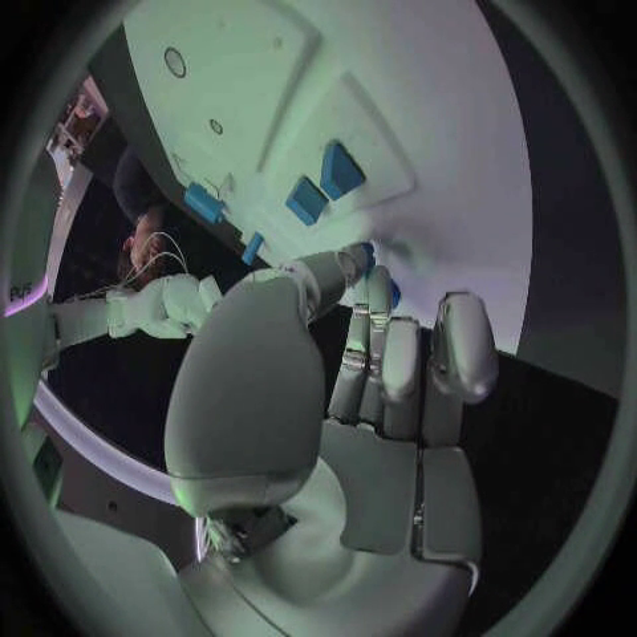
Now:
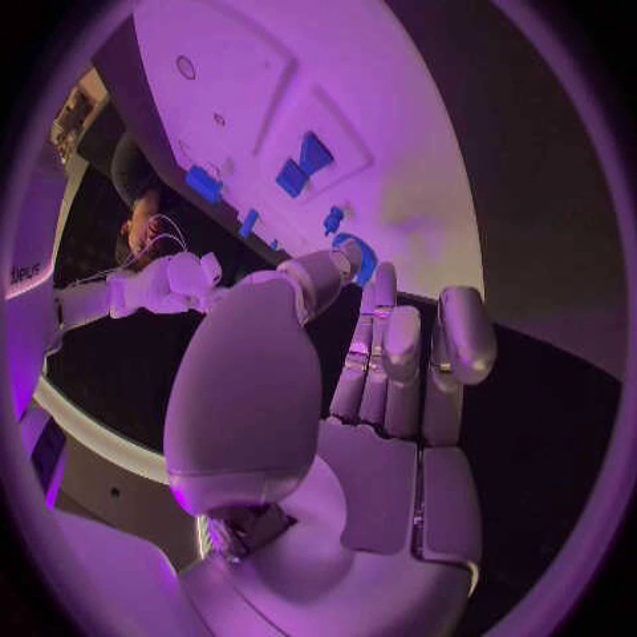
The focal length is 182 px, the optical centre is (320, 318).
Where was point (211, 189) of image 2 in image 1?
[211, 208]
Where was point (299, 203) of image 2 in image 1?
[312, 230]
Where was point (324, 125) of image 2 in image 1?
[355, 132]
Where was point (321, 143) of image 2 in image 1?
[351, 158]
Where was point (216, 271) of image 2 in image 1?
[216, 297]
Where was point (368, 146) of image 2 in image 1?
[412, 165]
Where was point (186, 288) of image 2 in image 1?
[184, 314]
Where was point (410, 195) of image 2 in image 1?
[457, 230]
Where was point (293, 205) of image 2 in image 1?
[306, 231]
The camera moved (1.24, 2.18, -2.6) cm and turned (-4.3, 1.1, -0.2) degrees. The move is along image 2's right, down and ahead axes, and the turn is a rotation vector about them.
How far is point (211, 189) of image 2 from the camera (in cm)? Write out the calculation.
Match in image 1: (211, 208)
Lens distortion: too large to triangulate
Depth by eye ~ 22.8 cm
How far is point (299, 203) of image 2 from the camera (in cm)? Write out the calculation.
Match in image 1: (312, 230)
Lens distortion: too large to triangulate
Depth by eye ~ 18.0 cm
